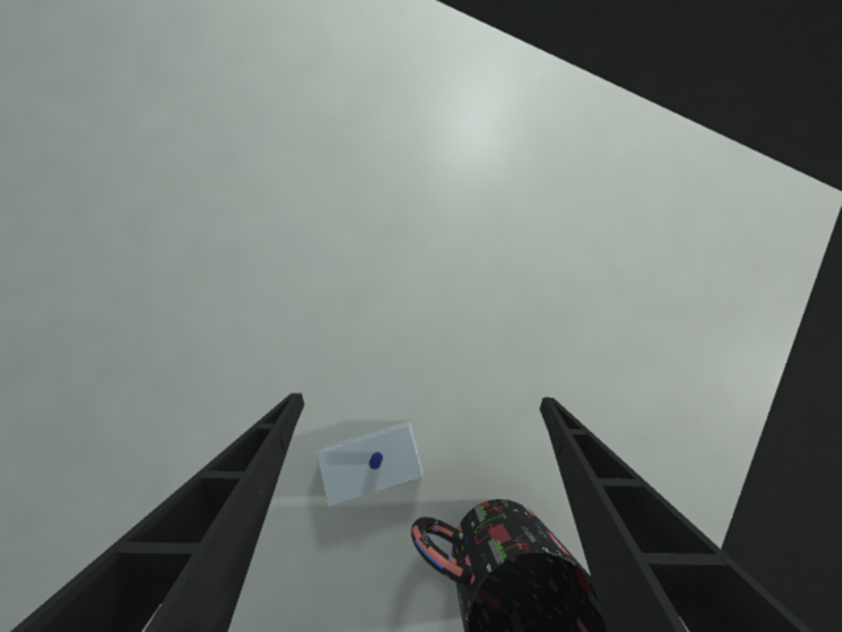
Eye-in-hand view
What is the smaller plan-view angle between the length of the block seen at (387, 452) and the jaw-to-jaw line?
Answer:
17°.
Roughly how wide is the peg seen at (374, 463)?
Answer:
0.8 centimetres.
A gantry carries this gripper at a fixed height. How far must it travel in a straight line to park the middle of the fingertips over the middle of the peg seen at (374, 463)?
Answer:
6.0 centimetres.
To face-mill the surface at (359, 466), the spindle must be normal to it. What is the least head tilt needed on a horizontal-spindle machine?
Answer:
90°.
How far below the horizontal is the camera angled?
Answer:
80°.
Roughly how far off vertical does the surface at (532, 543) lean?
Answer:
0°.
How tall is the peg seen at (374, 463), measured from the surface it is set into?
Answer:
1.5 centimetres.
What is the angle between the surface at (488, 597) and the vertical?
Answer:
90°.
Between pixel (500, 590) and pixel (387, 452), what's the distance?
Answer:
13.2 centimetres.
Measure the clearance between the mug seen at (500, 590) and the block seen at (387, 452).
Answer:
2.4 centimetres.
